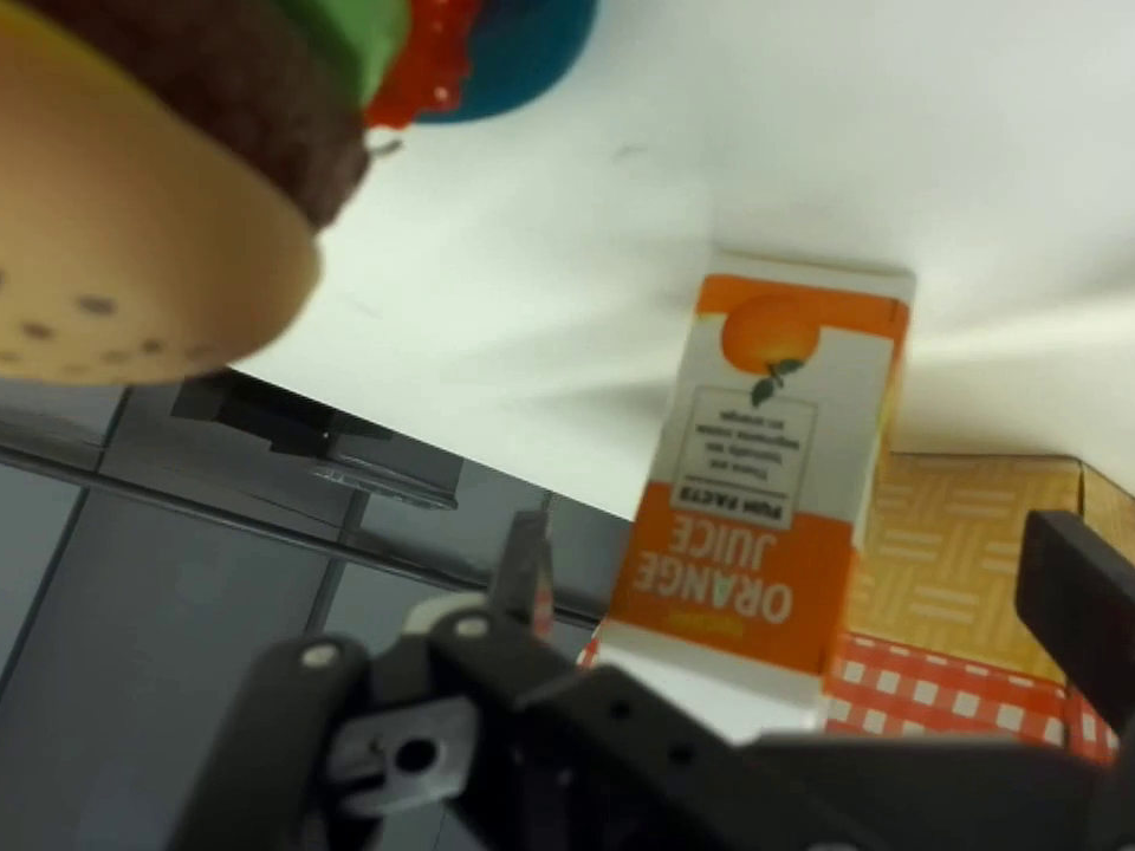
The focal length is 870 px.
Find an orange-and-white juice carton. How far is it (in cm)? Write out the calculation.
Position in the image: (722, 624)
Edge pixels: (652, 466), (866, 517)
Span in the image = √((866 - 652)² + (517 - 466)²) = 220 px
Physical span ≈ 3.8 cm
Distance = focal length × physical span / span in the image = 870 × 3.8 / 220 = 15.0 cm
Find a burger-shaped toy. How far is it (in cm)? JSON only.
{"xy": [114, 155], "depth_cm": 6.6}
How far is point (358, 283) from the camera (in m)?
0.263
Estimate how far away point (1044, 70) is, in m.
0.100
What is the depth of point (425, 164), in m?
0.170
